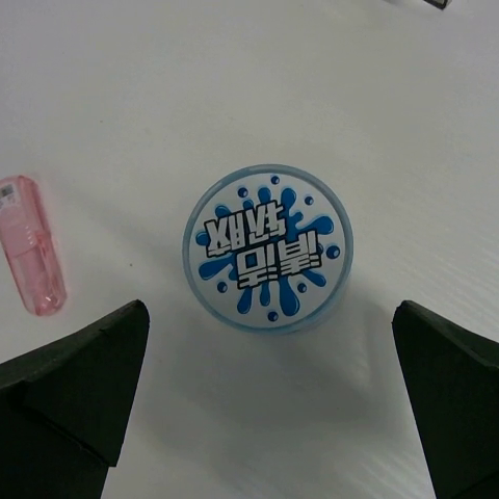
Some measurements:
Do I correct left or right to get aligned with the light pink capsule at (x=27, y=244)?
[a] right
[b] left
b
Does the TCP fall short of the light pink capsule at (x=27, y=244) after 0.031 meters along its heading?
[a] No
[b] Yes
b
